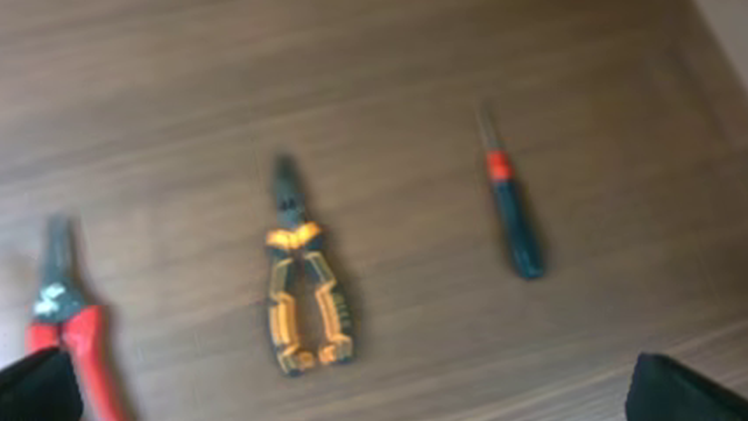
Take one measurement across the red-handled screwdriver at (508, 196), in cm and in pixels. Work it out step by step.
Real span: about 14.1 cm
Edge pixels: (481, 107), (533, 278)
Span in pixels = sqrt((533 - 481)^2 + (278 - 107)^2) = 179 px
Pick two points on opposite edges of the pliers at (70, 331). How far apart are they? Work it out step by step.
Real span: about 5.5 cm
Edge pixels: (26, 342), (104, 323)
Span in pixels = sqrt((104 - 26)^2 + (342 - 323)^2) = 80 px
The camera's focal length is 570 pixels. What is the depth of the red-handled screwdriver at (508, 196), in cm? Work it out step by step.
Depth = focal length * real span / span in pixels = 570 * 14.1 / 179 = 44.9 cm
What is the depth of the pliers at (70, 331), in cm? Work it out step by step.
Depth = focal length * real span / span in pixels = 570 * 5.5 / 80 = 39.2 cm
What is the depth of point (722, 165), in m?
0.445
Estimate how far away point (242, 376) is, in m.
0.404
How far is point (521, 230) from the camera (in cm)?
42.3
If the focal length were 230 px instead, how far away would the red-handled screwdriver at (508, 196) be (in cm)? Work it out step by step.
Depth = focal length * real span / span in pixels = 230 * 14.1 / 179 = 18.1 cm
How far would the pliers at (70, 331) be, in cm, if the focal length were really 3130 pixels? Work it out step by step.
Depth = focal length * real span / span in pixels = 3130 * 5.5 / 80 = 215.2 cm
